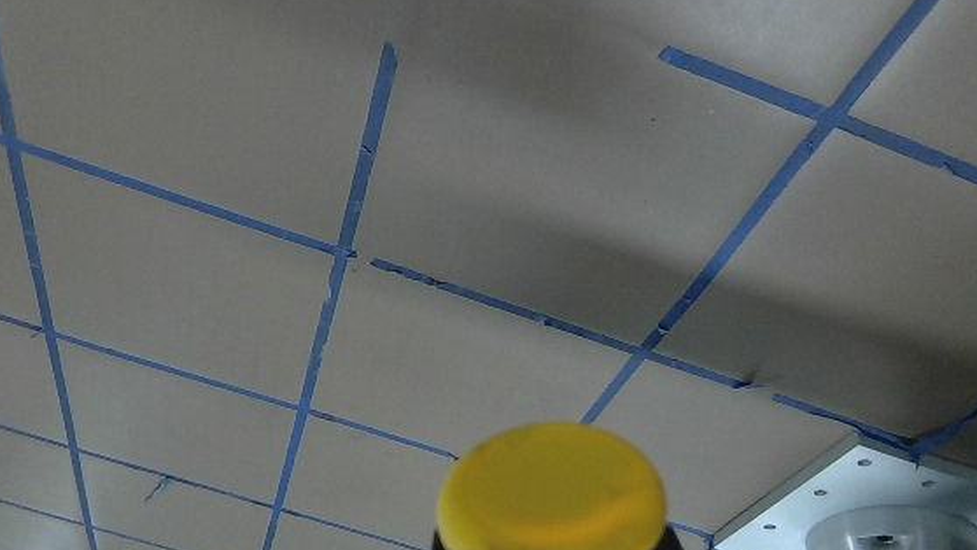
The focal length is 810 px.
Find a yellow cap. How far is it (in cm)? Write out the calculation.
Location: (550, 510)
Edge pixels: (438, 510), (664, 510)
Apparent size = 664 - 438 = 226 px
Physical size ≈ 4.2 cm
Distance = focal length · physical size / apparent size = 810 · 4.2 / 226 = 15.1 cm
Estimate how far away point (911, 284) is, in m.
0.527
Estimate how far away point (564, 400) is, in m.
0.690
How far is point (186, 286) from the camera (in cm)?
65.4
